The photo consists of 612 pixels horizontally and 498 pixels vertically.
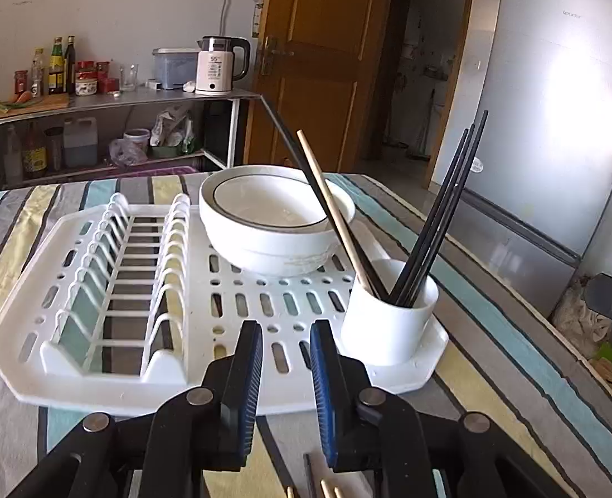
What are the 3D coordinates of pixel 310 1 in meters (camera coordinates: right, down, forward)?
(0.036, -1.134, 1.286)

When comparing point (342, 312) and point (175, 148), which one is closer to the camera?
point (342, 312)

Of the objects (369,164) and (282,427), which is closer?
(282,427)

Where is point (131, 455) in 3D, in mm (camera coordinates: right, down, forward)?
(-39, 48, 61)

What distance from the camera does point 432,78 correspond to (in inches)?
137.10

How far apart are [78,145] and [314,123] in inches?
45.66

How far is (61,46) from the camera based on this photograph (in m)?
0.98

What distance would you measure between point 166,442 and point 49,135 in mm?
1547

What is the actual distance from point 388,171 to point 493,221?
239.4 centimetres

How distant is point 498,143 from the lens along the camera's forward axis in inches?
34.64

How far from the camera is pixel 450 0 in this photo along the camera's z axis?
2.38 meters

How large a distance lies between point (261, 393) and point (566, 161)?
0.96 meters

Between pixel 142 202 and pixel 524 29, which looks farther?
pixel 524 29

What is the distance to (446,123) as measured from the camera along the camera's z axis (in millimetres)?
2719

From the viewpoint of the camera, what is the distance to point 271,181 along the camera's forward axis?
0.38m

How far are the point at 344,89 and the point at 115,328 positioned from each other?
1.77m

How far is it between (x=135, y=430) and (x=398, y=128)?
3.92 metres

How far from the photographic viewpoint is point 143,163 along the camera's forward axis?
1394mm

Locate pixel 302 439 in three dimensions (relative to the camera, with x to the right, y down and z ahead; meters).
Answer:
(-0.001, 0.129, 0.207)

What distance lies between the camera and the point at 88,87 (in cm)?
108.1

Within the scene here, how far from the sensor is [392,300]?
10.77 inches

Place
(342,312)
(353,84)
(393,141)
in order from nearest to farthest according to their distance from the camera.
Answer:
(342,312) → (353,84) → (393,141)

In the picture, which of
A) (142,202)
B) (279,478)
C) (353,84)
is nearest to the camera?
(279,478)
